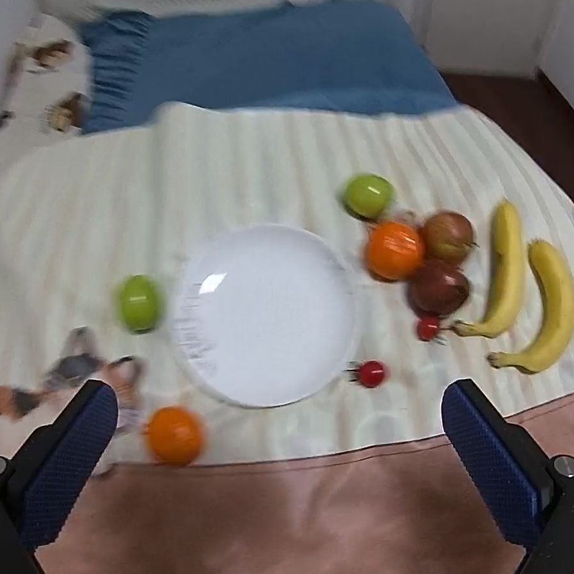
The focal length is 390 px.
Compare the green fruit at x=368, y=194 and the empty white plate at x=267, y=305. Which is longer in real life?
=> the empty white plate
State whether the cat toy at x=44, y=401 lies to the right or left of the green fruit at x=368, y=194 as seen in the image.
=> left
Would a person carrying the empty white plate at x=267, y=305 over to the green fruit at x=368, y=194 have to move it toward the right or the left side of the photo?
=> right
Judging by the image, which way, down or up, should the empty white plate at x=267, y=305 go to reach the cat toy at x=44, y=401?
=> down
